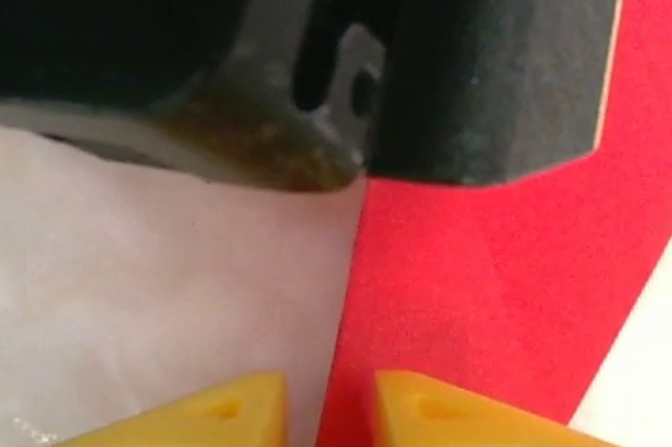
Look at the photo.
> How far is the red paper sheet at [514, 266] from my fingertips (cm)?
approx. 5.9 centimetres
